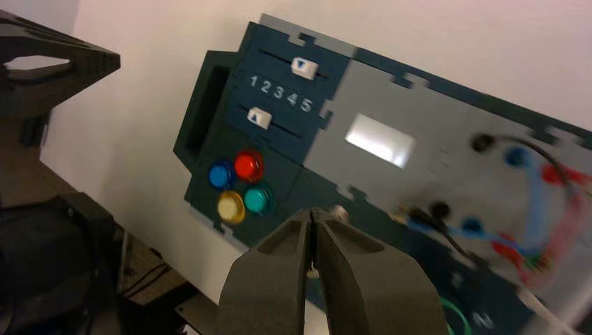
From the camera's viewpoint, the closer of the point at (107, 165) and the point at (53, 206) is the point at (53, 206).
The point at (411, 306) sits 3 inches from the camera.
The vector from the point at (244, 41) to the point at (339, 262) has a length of 10 inches.
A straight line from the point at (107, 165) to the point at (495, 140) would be 22 inches long.
